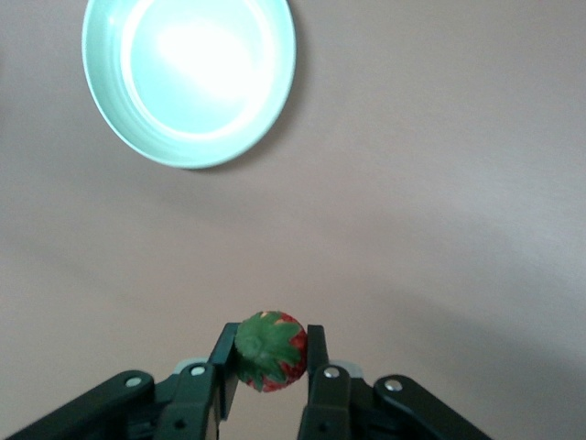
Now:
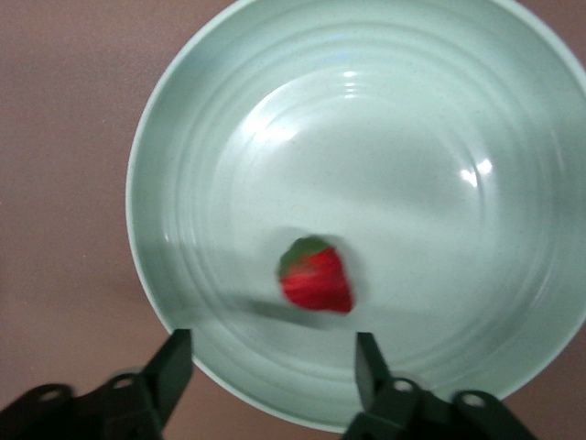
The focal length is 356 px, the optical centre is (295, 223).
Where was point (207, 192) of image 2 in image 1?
[128, 26]
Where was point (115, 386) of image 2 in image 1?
on the gripper
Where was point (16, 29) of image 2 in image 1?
out of view
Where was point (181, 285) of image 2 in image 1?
[103, 70]
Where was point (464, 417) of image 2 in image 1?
on the gripper
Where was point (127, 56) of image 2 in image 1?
out of view
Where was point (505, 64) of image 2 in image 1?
out of view
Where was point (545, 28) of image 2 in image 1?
out of view
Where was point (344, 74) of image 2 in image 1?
out of view
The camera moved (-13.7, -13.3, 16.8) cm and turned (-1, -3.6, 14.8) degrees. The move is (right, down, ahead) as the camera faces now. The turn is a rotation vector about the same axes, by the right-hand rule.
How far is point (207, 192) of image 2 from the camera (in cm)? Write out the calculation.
Same point in image 1: (128, 26)
Lens distortion: small
Corrected for the turn = (128, 26) rotated by (1, 3.6, -14.8) degrees = (109, 70)
Parallax in y = 70 − 192 = -122 px
Pixels from centre = 70 − 223 = -153 px
Depth = (focal length × move down − pixels from centre × move ahead) / parallax = (356 × (-13.3) − (-153) × 16.8) / (-122) = (-4734.8 − (-2570.4)) / (-122) = -2164.4 / (-122) = 17.7 cm
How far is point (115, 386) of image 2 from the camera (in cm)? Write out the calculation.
Same point in image 1: it moves with the camera, so can't triangulate
Depth ≈ 10.8 cm
